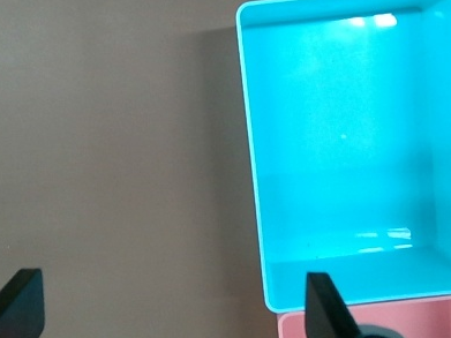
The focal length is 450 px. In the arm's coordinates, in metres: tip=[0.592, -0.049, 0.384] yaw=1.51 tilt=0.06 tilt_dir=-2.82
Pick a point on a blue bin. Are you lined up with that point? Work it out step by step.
Blue bin: at (365, 80)
Where the gripper would land: (203, 149)
Error right in the image ≈ 0.194 m
Error up in the image ≈ 0.083 m
Image right, in the arm's axes = (cos(yaw), sin(yaw)) = (cos(1.51), sin(1.51)) = (0.061, 0.998)
Image up, in the arm's axes = (-sin(yaw), cos(yaw)) = (-0.998, 0.061)
Move = error right * image right + error up * image up = 0.194 * (0.061, 0.998) + 0.083 * (-0.998, 0.061) = (-0.071, 0.199) m
Target = tip + move = (0.592, -0.049) + (-0.071, 0.199) = (0.521, 0.150) m
Length of the move = sqrt((-0.071)^2 + 0.199^2) = 0.211 m
Lined up (within 0.02 m)? 0.211 >= 0.02, so no
